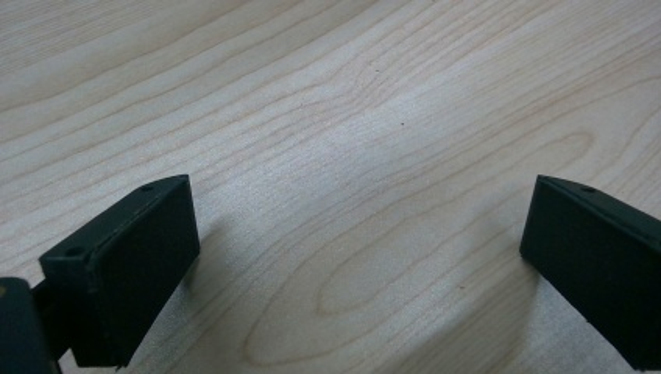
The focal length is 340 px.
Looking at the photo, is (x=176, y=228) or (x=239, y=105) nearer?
(x=176, y=228)

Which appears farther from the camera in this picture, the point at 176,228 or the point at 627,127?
the point at 627,127

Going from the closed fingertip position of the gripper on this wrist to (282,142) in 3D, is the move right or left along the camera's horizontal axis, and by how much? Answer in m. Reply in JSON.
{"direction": "left", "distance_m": 0.018}

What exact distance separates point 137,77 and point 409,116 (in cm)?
5.1

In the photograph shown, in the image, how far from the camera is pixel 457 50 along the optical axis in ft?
0.221

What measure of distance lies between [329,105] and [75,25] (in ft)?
0.182

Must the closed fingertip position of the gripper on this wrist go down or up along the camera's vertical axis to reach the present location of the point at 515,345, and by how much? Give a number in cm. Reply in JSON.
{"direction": "down", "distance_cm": 2.0}

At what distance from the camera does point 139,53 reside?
6.6cm

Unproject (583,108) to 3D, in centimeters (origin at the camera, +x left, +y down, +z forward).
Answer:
(-4.7, -1.5, 6.2)

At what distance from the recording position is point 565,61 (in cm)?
6.7

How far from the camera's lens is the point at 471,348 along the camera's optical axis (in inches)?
1.81

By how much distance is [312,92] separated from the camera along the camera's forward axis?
2.45 inches

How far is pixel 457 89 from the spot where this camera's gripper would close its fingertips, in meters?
0.054

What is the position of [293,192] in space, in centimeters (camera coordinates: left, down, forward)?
(0.6, 0.1, 5.4)

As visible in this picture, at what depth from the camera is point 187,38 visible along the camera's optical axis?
0.222 feet

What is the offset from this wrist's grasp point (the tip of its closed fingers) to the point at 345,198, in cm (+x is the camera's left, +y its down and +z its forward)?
(0.8, 0.0, -5.8)

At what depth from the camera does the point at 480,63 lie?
6.6cm

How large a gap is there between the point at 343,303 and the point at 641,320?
3.2cm

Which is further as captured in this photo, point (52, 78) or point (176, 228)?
point (52, 78)

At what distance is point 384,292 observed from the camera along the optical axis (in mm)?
48

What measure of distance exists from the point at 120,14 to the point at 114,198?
0.140ft

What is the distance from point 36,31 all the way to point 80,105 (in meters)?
0.023

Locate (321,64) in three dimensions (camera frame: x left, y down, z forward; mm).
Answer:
(2, -24, 65)

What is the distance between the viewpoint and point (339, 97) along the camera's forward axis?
0.203ft

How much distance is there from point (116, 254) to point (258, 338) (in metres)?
0.023
